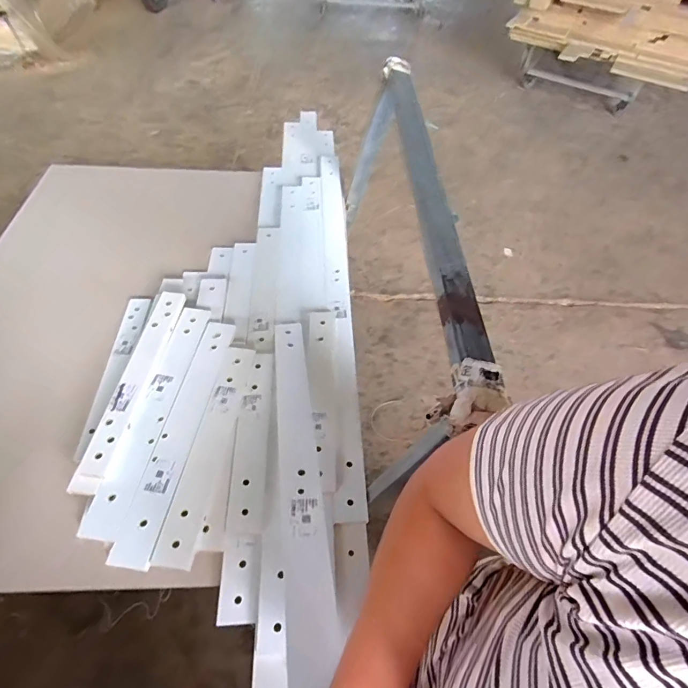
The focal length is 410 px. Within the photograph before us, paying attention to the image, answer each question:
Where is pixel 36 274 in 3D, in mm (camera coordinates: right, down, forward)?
(-648, -146, 864)

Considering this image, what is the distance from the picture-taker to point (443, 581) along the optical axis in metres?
0.355

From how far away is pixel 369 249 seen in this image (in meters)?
2.046

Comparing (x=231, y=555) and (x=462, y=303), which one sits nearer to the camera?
(x=462, y=303)

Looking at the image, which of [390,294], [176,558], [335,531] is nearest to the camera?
[176,558]

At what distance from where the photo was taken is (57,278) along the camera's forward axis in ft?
2.923

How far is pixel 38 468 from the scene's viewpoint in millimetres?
763

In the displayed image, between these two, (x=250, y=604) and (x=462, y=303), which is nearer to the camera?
(x=462, y=303)

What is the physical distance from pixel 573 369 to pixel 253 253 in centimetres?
129.8

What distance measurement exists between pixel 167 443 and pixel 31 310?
437mm

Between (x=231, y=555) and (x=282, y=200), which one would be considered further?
(x=282, y=200)

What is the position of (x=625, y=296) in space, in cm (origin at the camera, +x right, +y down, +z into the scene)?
(128.1, -21.6, 187.2)

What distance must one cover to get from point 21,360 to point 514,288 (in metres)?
1.819

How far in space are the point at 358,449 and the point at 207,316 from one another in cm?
43.6

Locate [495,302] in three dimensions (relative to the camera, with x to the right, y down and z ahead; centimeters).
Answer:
(68.6, -18.8, 185.5)

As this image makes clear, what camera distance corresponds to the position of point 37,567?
0.665 meters

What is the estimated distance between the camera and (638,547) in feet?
0.554

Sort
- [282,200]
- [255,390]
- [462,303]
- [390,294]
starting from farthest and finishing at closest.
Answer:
[390,294] > [282,200] > [255,390] > [462,303]

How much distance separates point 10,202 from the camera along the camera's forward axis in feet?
7.093

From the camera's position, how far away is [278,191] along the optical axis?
4.160ft

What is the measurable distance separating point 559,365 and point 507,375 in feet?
0.751

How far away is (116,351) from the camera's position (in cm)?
88.7

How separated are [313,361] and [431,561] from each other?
21.32 inches
